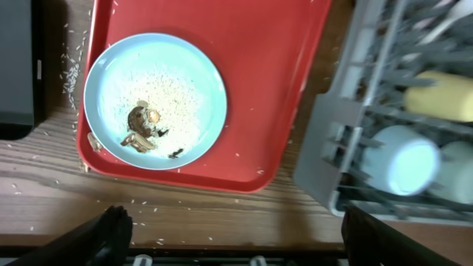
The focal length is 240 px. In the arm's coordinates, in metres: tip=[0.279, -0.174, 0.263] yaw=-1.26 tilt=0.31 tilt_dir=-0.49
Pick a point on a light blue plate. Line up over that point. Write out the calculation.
Light blue plate: pixel (160, 48)
Where the gripper would land: (194, 112)
Offset right in the picture ≈ -0.044 m
Offset up in the picture ≈ 0.089 m
Picture right, in the arm's axes = (cos(yaw), sin(yaw)) = (cos(-1.26), sin(-1.26)) = (0.306, -0.952)
Picture up, in the arm's axes = (-sin(yaw), cos(yaw)) = (0.952, 0.306)
Move = offset right × picture right + offset up × picture up = -0.044 × (0.306, -0.952) + 0.089 × (0.952, 0.306) = (0.071, 0.069) m
Target = tip + move = (0.279, -0.174) + (0.071, 0.069) = (0.350, -0.105) m
Distance to move = √(0.071² + 0.069²) = 0.099 m
Lined up to begin with (within 0.02 m)? 0.099 ≥ 0.02, so no
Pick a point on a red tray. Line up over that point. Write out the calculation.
Red tray: pixel (256, 35)
Where the gripper would land: (194, 112)
Offset right in the picture ≈ 0.092 m
Offset up in the picture ≈ 0.110 m
Picture right, in the arm's axes = (cos(yaw), sin(yaw)) = (cos(-1.26), sin(-1.26)) = (0.306, -0.952)
Picture up, in the arm's axes = (-sin(yaw), cos(yaw)) = (0.952, 0.306)
Move = offset right × picture right + offset up × picture up = 0.092 × (0.306, -0.952) + 0.110 × (0.952, 0.306) = (0.133, -0.054) m
Target = tip + move = (0.279, -0.174) + (0.133, -0.054) = (0.412, -0.228) m
Distance to move = √(0.133² + (-0.054)²) = 0.144 m
Lined up to begin with (within 0.02 m)? 0.144 ≥ 0.02, so no
